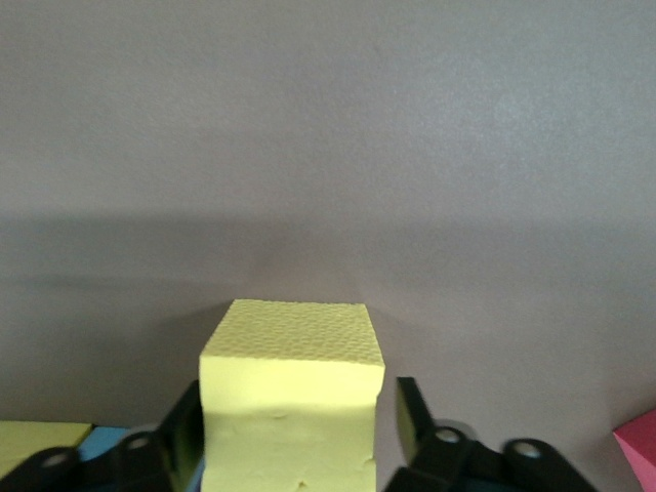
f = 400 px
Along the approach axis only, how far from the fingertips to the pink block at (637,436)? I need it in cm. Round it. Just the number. 2
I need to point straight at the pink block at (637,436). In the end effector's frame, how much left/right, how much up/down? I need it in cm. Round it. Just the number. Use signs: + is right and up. [16, -4]
